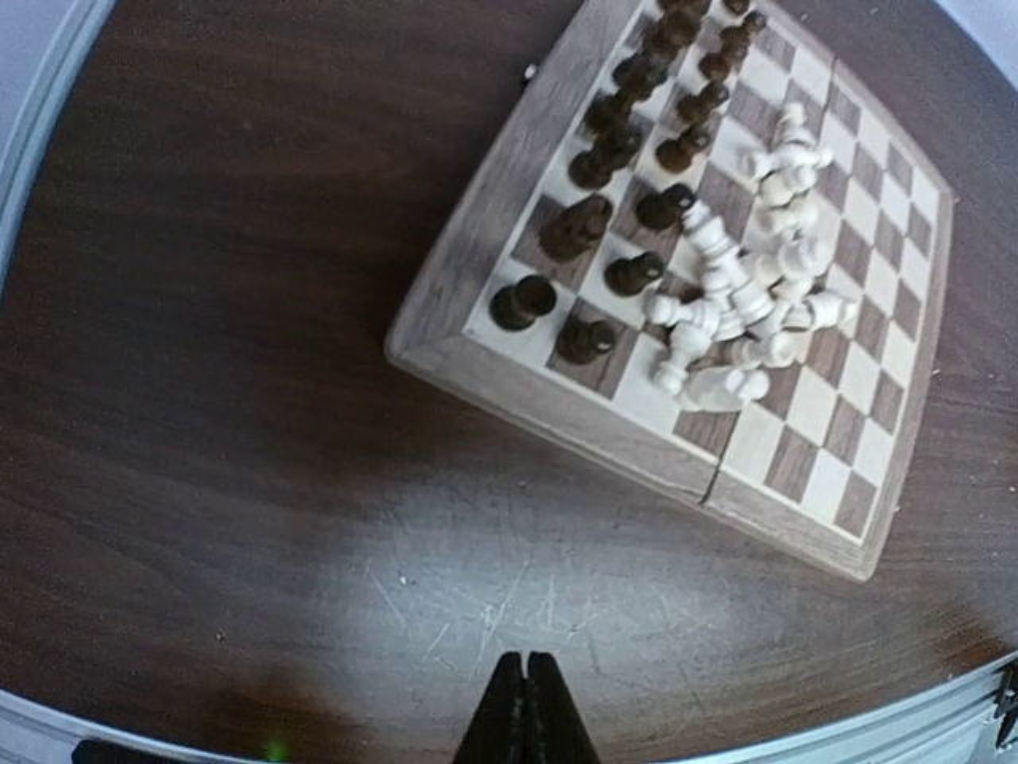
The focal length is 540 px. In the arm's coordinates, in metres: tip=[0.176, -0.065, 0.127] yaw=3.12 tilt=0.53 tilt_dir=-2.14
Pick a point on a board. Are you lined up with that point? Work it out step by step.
Board: pixel (804, 470)
Going straight down, the gripper lands at: (440, 534)
Offset right in the image ≈ 0.169 m
Offset up in the image ≈ 0.022 m
Image right, in the arm's axes = (cos(yaw), sin(yaw)) = (cos(3.12), sin(3.12)) = (-1.000, 0.022)
Image up, in the arm's axes = (-sin(yaw), cos(yaw)) = (-0.022, -1.000)
Move = offset right × image right + offset up × image up = 0.169 × (-1.000, 0.022) + 0.022 × (-0.022, -1.000) = (-0.169, -0.018) m
Goal = tip + move = (0.176, -0.065) + (-0.169, -0.018) = (0.007, -0.083) m
Length of the move = √((-0.169)² + (-0.018)²) = 0.170 m
Lined up (within 0.02 m)? 0.170 ≥ 0.02, so no
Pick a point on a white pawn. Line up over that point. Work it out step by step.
White pawn: pixel (726, 389)
Going straight down, the gripper lands at: (440, 534)
Offset right in the image ≈ 0.094 m
Offset up in the image ≈ 0.059 m
Image right, in the arm's axes = (cos(yaw), sin(yaw)) = (cos(3.12), sin(3.12)) = (-1.000, 0.022)
Image up, in the arm's axes = (-sin(yaw), cos(yaw)) = (-0.022, -1.000)
Move = offset right × image right + offset up × image up = 0.094 × (-1.000, 0.022) + 0.059 × (-0.022, -1.000) = (-0.095, -0.057) m
Goal = tip + move = (0.176, -0.065) + (-0.095, -0.057) = (0.081, -0.122) m
Length of the move = √((-0.095)² + (-0.057)²) = 0.111 m
Lined up before moving (within 0.02 m)? 0.111 ≥ 0.02, so no
